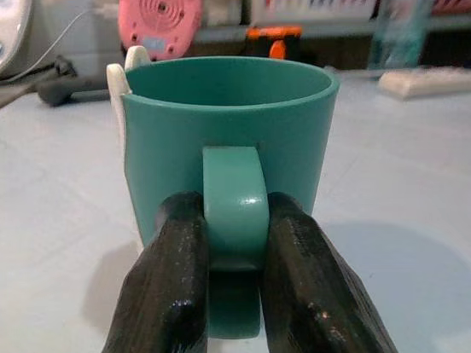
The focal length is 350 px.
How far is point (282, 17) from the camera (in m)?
0.622
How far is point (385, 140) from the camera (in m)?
0.352
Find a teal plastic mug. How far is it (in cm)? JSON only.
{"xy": [230, 129], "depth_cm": 9.0}
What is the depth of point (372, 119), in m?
0.413
